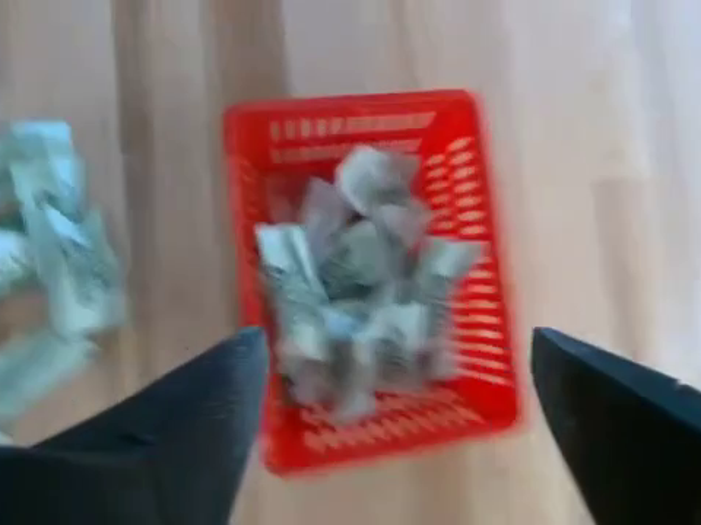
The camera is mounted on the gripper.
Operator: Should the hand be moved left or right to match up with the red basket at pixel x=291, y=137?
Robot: left
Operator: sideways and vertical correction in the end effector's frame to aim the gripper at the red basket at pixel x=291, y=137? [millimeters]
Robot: 43 millimeters to the left and 33 millimeters up
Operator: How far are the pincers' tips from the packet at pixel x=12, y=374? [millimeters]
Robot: 205 millimeters
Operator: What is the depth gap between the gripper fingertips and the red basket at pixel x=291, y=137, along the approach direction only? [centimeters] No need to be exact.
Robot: 13 centimeters
